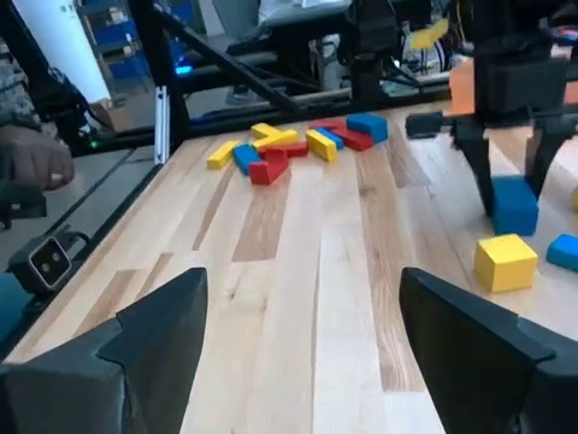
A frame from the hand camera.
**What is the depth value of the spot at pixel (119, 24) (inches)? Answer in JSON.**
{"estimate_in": 206.9}

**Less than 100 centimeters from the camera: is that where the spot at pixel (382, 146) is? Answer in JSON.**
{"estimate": true}

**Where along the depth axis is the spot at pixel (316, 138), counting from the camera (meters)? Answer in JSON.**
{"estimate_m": 0.573}

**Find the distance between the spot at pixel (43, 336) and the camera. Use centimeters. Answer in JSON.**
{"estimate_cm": 34.4}

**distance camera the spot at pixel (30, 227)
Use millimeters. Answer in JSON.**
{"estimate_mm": 2688}

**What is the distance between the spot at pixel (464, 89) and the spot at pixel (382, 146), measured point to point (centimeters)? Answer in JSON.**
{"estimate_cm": 14.2}

